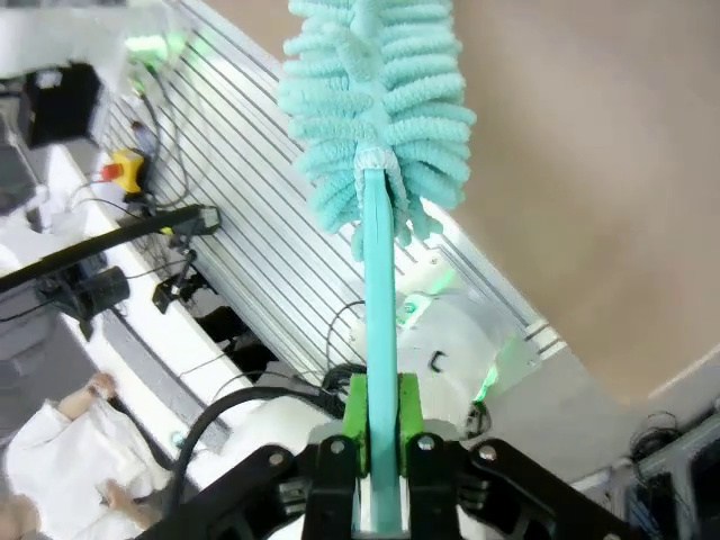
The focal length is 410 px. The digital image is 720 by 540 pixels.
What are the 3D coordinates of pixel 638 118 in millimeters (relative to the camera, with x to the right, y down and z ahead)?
(247, -139, 270)

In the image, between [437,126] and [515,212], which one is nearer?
[437,126]

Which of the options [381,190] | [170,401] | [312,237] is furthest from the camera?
[170,401]

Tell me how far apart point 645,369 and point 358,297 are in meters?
0.456

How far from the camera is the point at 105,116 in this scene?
0.819 metres

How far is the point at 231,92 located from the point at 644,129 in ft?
2.071

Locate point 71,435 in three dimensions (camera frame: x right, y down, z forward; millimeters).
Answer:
(-874, 486, 1024)

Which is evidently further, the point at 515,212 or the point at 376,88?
the point at 515,212

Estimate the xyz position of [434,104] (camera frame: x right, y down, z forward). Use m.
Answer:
(0.030, -0.062, 0.133)

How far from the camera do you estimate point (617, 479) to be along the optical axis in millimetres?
1095

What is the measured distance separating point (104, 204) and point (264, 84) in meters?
0.490

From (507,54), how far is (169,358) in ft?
2.773

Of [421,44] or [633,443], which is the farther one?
[633,443]

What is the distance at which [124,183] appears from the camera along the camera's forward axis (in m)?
0.785

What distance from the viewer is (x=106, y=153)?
86.5 cm

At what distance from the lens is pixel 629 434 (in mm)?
1087

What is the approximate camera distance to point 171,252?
80.3cm

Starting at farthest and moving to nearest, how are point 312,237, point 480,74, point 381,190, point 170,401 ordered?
1. point 170,401
2. point 312,237
3. point 480,74
4. point 381,190

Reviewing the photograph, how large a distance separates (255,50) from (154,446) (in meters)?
1.113

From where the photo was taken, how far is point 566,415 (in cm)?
118.9

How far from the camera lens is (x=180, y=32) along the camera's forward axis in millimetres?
616

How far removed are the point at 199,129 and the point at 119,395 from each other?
853 millimetres

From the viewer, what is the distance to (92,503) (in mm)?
961
